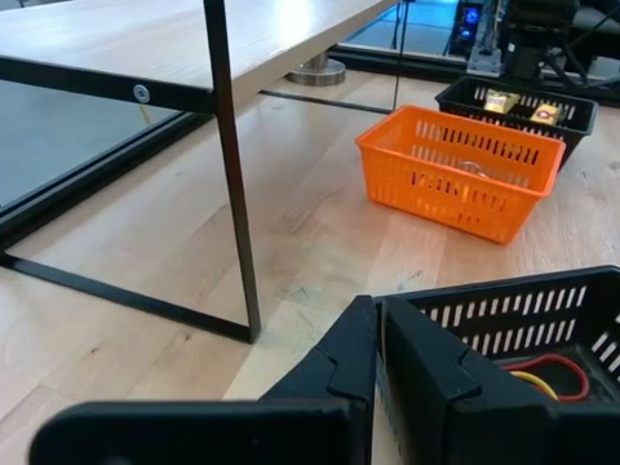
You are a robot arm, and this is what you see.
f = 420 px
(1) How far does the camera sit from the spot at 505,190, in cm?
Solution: approx. 29.6 cm
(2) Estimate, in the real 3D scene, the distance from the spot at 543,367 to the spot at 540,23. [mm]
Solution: approx. 552 mm
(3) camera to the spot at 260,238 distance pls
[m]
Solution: approx. 0.339 m
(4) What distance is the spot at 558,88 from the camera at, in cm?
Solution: approx. 62.2 cm
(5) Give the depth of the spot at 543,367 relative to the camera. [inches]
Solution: approx. 9.2 in
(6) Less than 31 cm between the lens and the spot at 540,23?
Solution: no
